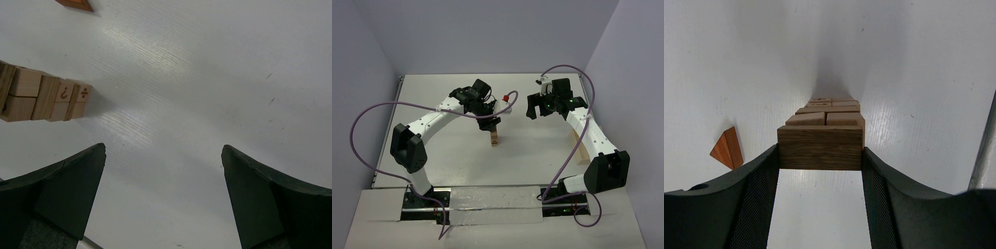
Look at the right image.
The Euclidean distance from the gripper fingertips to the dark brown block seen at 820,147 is 1 cm.
